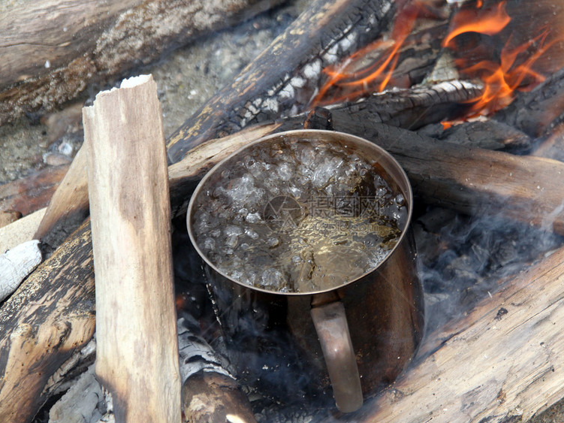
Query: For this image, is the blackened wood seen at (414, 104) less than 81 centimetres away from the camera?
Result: Yep.
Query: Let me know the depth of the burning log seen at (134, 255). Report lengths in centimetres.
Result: 28.0
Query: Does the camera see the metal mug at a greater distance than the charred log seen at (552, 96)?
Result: Nope.
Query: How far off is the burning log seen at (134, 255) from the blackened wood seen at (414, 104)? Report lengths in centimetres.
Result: 21.9
